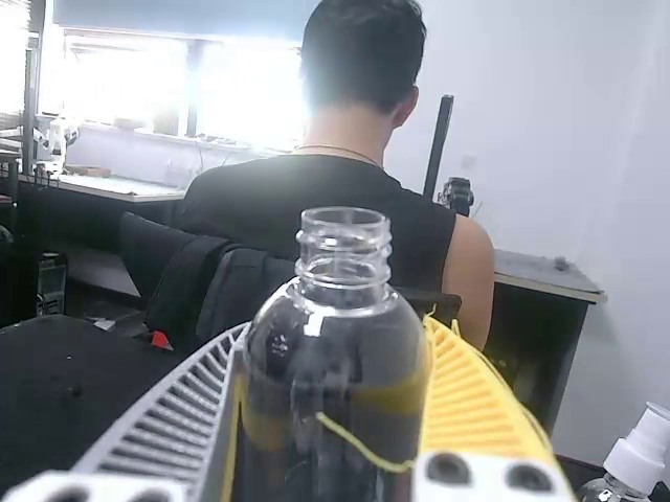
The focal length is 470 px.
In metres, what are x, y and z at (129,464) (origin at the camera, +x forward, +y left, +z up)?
(0.078, 0.032, -0.036)

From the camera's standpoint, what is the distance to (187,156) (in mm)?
2483

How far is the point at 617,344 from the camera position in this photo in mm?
1659

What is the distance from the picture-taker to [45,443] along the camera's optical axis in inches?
14.53

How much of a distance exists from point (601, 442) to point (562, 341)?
0.361 m

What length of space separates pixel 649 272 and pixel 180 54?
2313 millimetres

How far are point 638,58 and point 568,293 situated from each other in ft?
3.187

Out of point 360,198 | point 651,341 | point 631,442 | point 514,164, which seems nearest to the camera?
point 631,442

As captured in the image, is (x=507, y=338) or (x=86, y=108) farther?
(x=86, y=108)

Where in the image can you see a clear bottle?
(330, 365)

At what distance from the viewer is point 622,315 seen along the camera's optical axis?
1.668 m

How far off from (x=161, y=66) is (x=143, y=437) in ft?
9.095

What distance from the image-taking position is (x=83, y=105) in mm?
2758

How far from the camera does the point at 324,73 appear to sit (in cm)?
68.1

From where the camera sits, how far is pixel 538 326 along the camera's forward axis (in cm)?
182.3

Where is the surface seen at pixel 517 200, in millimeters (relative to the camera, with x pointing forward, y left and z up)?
(2071, -846, 199)

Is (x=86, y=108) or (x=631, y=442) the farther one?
(x=86, y=108)

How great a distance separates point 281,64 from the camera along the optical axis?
91.00 inches
